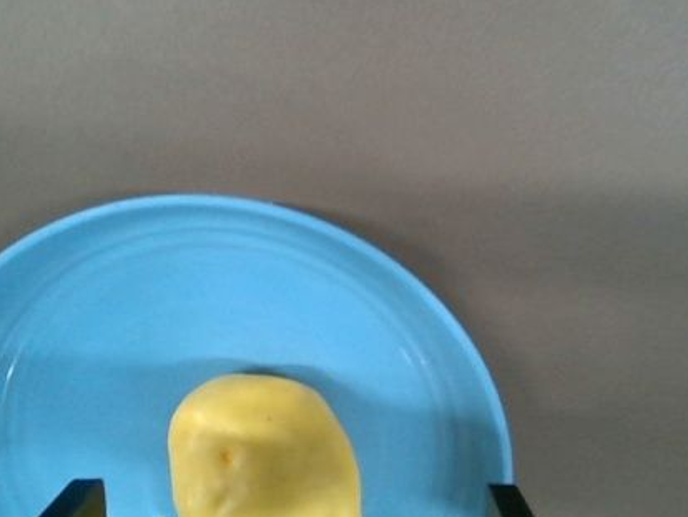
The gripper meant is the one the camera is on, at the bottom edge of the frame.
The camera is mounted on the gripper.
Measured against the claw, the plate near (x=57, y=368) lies left.
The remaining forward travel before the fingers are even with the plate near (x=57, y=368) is 58 mm.
